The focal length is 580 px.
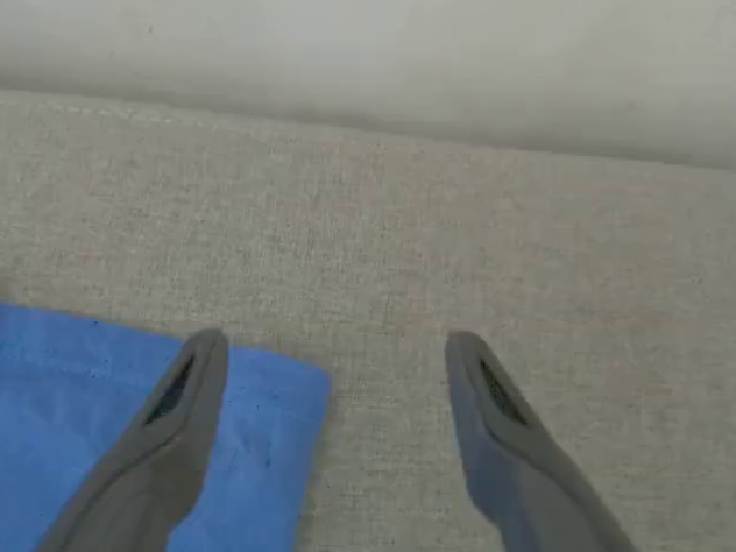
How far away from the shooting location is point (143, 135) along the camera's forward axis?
7.89 inches

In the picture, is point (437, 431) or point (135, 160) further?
point (135, 160)

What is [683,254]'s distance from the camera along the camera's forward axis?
0.19m

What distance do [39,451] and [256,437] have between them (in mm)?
60

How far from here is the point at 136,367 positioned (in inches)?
6.37

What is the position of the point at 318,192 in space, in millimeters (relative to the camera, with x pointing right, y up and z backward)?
(-17, 28, -193)

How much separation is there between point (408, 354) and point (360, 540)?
0.177 feet

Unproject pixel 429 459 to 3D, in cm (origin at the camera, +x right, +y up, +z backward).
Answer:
(1.7, -5.1, -15.8)

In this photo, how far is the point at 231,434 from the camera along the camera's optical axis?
0.16 meters

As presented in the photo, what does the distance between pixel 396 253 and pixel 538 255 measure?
4.6 centimetres

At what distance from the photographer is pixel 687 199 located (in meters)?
0.20

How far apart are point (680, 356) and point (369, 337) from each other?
95 mm

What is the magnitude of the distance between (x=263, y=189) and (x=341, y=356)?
0.06 metres

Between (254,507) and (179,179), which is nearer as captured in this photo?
(254,507)

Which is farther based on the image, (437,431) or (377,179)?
(377,179)

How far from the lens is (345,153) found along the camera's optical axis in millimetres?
202

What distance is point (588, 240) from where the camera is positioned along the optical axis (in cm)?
19.2

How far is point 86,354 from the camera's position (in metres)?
0.16

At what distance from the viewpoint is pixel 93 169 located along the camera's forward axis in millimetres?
192

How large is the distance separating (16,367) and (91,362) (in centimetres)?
2.2

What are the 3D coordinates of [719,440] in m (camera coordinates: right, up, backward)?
(0.102, -0.048, -0.167)
